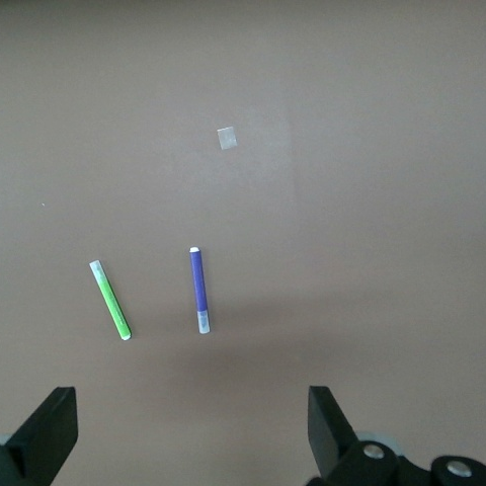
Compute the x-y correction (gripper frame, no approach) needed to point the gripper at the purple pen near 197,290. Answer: Left by 2.1 centimetres and down by 4.1 centimetres.
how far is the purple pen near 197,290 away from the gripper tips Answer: 43.7 centimetres.
